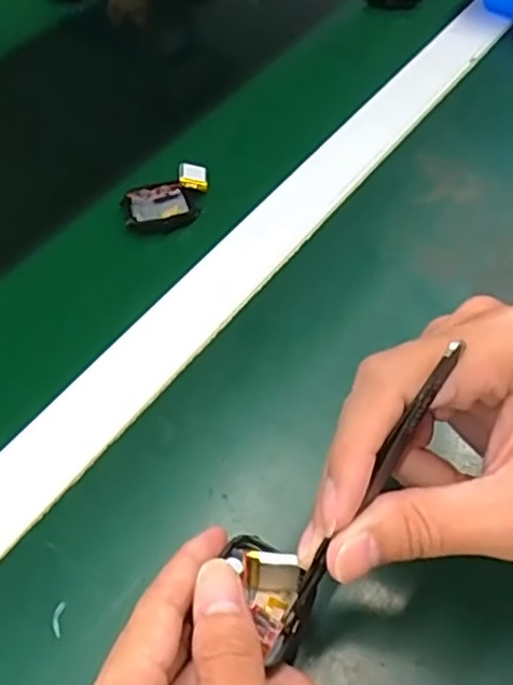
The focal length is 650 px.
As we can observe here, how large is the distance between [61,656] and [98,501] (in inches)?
2.52

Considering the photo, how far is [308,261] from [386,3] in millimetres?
314

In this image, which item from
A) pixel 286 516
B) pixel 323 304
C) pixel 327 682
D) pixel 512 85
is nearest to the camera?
pixel 327 682

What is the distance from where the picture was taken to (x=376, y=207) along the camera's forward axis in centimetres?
41.3

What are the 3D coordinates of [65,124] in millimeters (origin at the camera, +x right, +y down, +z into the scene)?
(-289, -331, 940)

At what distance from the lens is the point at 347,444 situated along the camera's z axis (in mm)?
213

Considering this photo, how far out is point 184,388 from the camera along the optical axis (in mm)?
337

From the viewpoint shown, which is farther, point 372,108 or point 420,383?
point 372,108

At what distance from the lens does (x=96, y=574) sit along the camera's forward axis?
28.4cm

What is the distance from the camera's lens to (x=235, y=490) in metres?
0.307

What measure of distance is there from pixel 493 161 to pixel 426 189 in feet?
0.181

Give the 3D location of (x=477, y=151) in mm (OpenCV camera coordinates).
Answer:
(148, -130, 449)

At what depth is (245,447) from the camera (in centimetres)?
32.0

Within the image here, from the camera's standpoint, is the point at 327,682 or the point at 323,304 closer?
the point at 327,682

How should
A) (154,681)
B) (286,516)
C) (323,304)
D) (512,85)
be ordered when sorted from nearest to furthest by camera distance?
(154,681) → (286,516) → (323,304) → (512,85)

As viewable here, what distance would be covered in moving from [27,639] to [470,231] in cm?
32.3

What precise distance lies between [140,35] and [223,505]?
1.225 meters

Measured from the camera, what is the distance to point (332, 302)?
36.5 cm

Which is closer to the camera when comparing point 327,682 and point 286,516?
point 327,682

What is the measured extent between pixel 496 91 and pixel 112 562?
0.419m

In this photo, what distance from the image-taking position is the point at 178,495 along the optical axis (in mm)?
305

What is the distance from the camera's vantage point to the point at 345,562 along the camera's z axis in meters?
0.216

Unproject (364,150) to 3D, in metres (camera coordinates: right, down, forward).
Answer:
(0.093, -0.168, 0.568)
